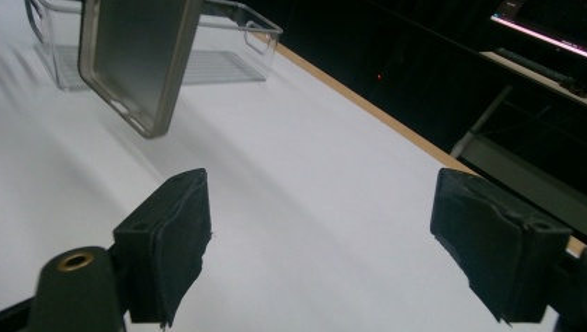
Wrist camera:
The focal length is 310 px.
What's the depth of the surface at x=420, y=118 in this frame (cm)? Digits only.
176.1
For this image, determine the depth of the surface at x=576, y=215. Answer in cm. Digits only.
136.7
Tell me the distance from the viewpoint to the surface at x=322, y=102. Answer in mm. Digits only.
447
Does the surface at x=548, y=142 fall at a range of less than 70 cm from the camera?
no
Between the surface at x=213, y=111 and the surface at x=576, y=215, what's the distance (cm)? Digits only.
173.6
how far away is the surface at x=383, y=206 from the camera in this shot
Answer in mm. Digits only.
299
